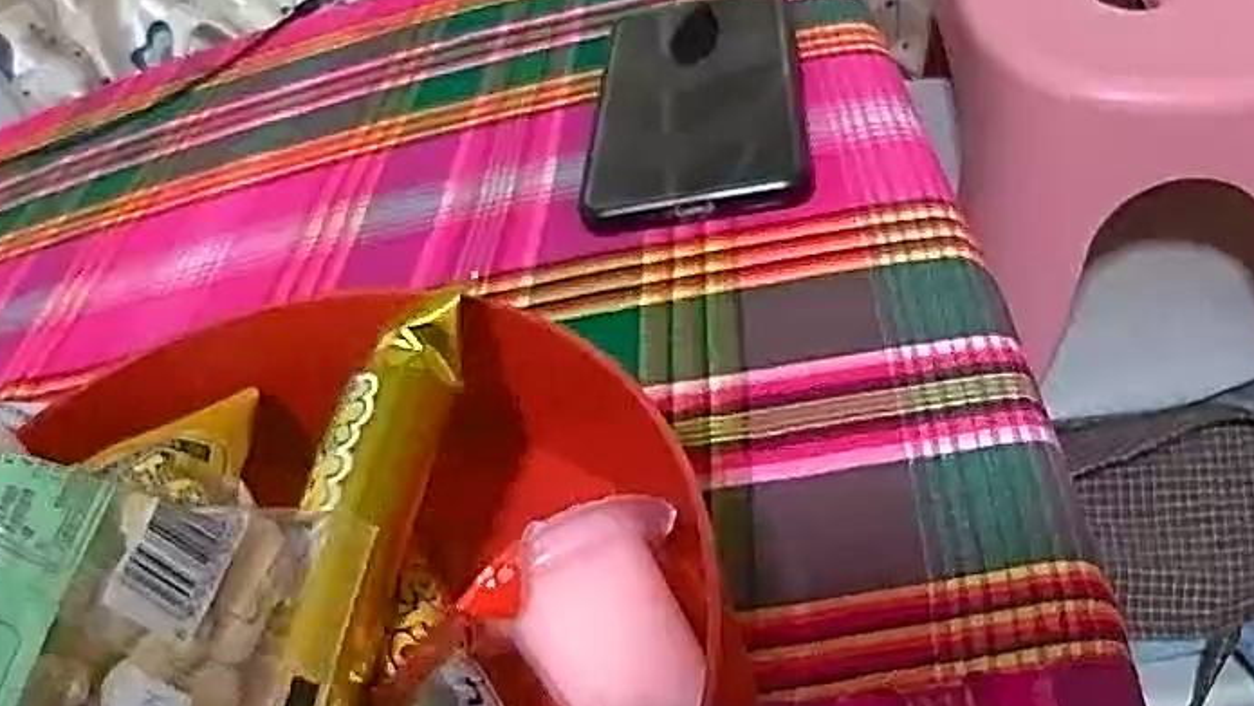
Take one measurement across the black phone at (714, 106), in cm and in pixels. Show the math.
Physical size ~ 7.5 cm
Edges: (594, 122), (802, 95)
Size in pixels = sqrt((802 - 594)**2 + (122 - 95)**2) = 210 px
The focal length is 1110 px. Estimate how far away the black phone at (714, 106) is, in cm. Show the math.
Distance from the camera = focal length * physical size / size in pixels = 1110 * 7.5 / 210 = 39.6 cm
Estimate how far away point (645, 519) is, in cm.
20.2
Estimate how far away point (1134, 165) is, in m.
0.449
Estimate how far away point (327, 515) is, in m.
0.206
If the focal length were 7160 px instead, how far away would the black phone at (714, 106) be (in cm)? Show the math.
Distance from the camera = focal length * physical size / size in pixels = 7160 * 7.5 / 210 = 255.7 cm
